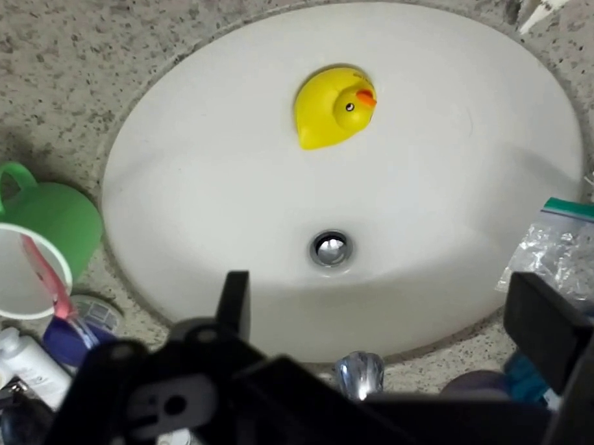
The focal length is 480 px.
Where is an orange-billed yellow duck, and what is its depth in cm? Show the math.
Pixel: (330, 110)
Opposite edges: (293, 115), (375, 95)
Apparent size = √((375 − 293)² + (115 − 95)²) = 84 px
Physical size ≈ 6.6 cm
Distance = focal length × physical size / apparent size = 480 × 6.6 / 84 = 37.7 cm
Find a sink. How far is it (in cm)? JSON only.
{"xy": [219, 194], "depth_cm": 41.9}
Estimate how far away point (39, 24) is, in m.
0.33
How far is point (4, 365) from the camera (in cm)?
44.3
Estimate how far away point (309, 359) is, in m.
0.52
